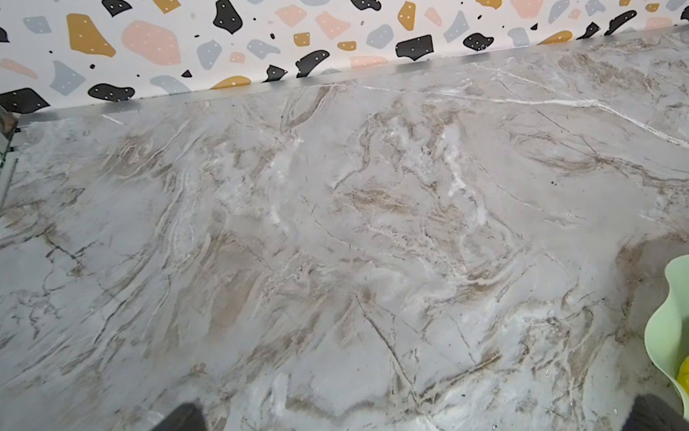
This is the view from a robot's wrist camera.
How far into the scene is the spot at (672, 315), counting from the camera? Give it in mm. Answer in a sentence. The distance from the camera to the spot at (672, 315) is 315 millimeters.
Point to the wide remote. No wide remote in view, so I can't say.
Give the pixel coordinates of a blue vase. I can't see the blue vase here.
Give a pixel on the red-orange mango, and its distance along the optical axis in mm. There isn't a red-orange mango in this view.
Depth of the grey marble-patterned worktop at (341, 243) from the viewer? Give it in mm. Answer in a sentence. Relative to the camera, the grey marble-patterned worktop at (341, 243) sits at a depth of 441 millimeters.
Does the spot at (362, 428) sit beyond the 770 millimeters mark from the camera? no
